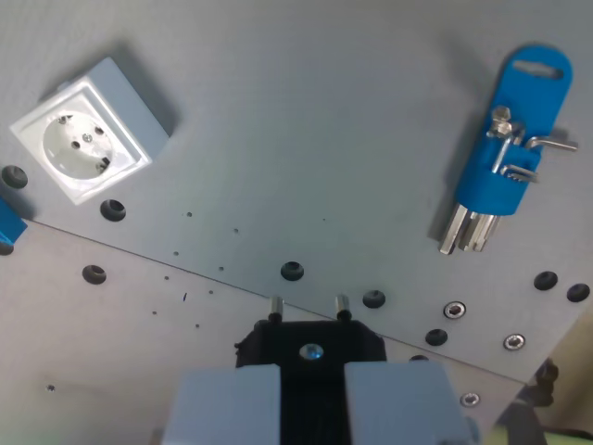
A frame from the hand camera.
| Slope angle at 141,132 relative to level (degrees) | 89 |
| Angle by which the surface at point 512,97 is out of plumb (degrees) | 81 |
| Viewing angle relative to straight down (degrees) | 28 |
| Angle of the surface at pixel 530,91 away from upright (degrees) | 82 |
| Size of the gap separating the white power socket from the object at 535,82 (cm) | 20 |
